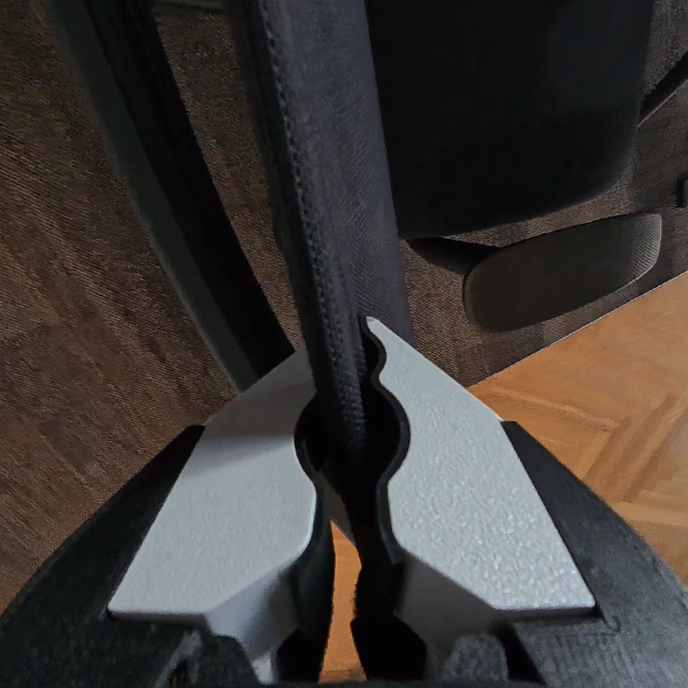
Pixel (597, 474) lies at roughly 173.4 cm from the camera.
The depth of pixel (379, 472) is 10.4 cm.
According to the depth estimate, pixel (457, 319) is 127.9 cm from the camera.
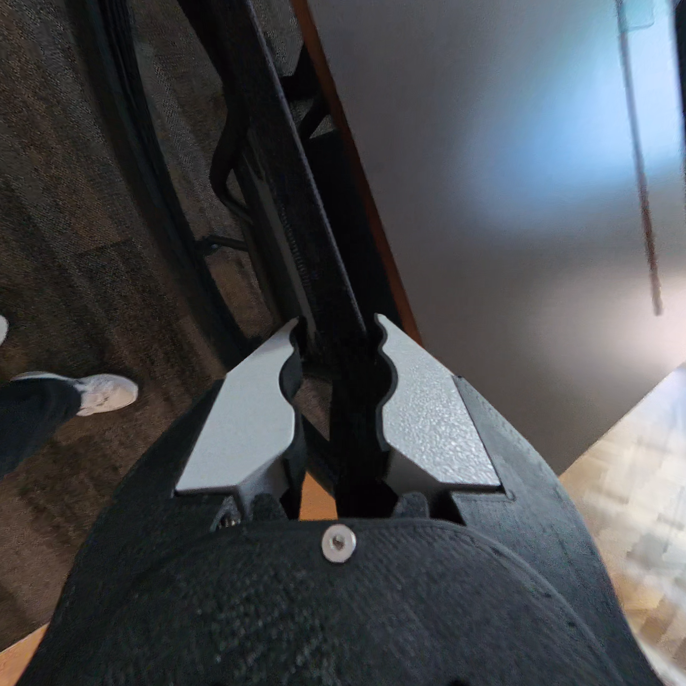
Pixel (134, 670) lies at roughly 3.8 cm from the camera.
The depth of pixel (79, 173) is 82.4 cm.
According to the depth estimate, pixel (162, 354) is 94.3 cm from the camera.
